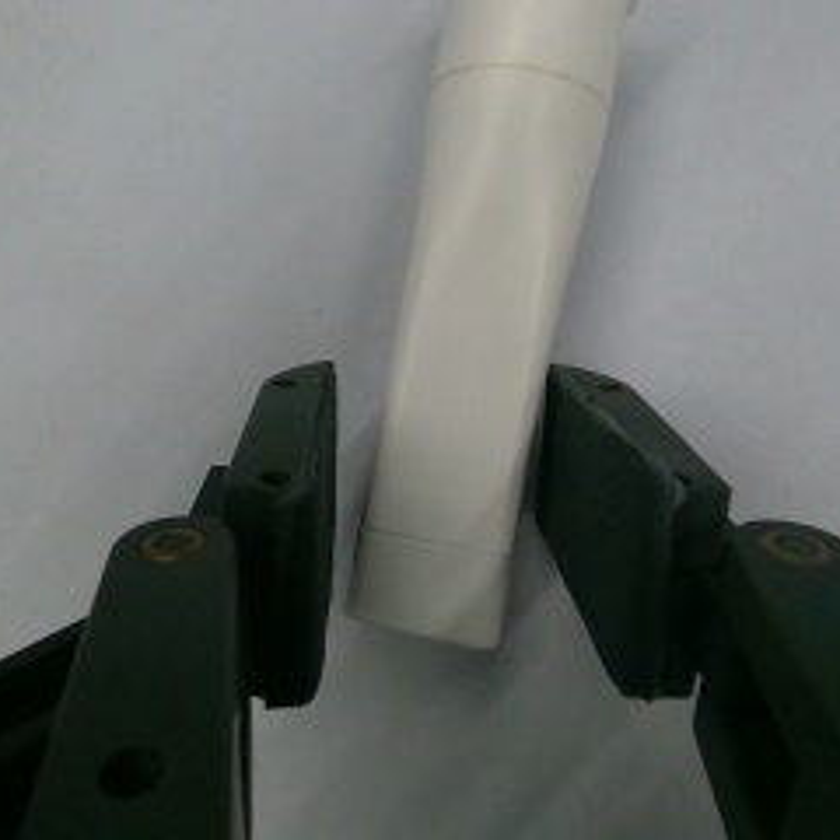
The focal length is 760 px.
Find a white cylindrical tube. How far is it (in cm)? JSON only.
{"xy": [495, 330], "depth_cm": 9.1}
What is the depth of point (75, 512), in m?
0.127
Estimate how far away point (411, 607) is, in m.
0.092
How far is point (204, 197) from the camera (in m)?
0.127
